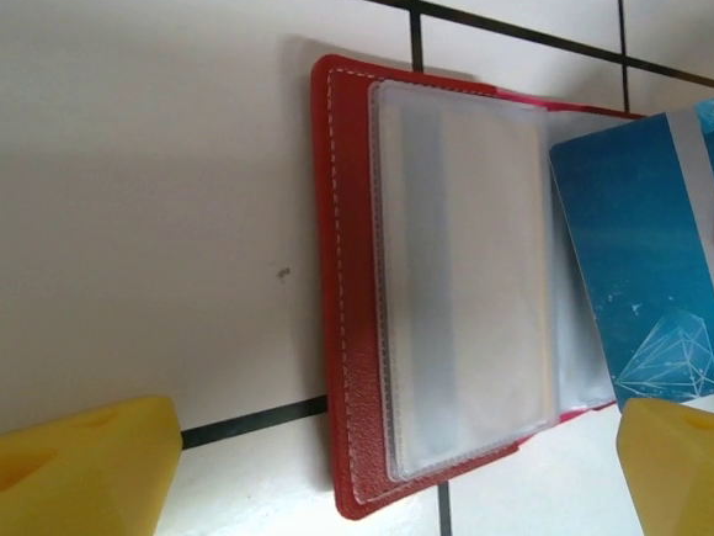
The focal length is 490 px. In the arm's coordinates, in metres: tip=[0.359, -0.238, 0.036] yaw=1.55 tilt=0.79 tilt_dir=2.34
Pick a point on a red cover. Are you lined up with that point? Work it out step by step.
Red cover: pixel (365, 489)
Where the gripper would land if lowered vertically: (351, 400)
Error right in the image: about 0.003 m
Error up in the image: about -0.020 m
Image right, in the arm's axes = (cos(yaw), sin(yaw)) = (cos(1.55), sin(1.55)) = (0.021, 1.000)
Image up, in the arm's axes = (-sin(yaw), cos(yaw)) = (-1.000, 0.021)
Move = error right * image right + error up * image up = 0.003 * (0.021, 1.000) + (-0.020) * (-1.000, 0.021) = (0.020, 0.003) m
New position = tip + move = (0.359, -0.238) + (0.020, 0.003) = (0.379, -0.235) m
Length of the move = sqrt(0.020^2 + 0.003^2) = 0.02022 m
Lined up (within 0.02 m)? 0.02022 >= 0.02, so no
